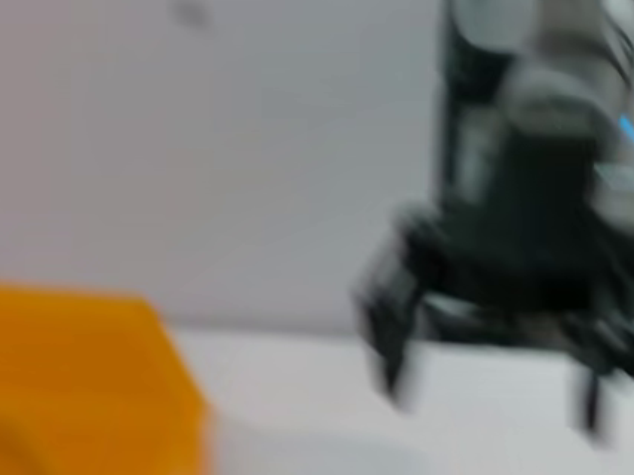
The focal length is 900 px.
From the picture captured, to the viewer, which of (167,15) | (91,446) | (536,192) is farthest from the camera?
(167,15)

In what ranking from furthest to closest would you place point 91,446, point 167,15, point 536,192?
point 167,15 > point 91,446 > point 536,192

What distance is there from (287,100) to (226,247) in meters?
0.139

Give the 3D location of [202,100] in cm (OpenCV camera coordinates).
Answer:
(-9.5, -11.5, 75.4)

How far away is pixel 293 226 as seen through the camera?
30.55 inches

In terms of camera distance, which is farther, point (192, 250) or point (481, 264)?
point (192, 250)

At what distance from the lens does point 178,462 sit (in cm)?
47.1

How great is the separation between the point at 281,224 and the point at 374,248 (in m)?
0.083

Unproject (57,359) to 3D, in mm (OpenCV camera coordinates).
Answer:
(-139, 65, 496)

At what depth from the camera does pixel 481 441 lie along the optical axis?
1.960 feet

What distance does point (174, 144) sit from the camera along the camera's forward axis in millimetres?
767

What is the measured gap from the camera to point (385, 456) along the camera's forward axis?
575 mm

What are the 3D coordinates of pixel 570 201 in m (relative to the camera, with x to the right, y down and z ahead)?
(0.111, -0.016, 0.391)

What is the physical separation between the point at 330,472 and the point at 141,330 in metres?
0.154

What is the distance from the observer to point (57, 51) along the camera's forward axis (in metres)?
0.755

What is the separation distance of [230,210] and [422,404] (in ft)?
0.799

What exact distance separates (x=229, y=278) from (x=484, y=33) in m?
1.629

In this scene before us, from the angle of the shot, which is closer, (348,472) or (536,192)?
(536,192)

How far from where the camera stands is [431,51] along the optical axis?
727 mm

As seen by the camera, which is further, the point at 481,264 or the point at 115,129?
the point at 115,129

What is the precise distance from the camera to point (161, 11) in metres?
0.737

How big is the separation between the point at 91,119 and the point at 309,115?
185mm

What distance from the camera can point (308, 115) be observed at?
2.456 ft
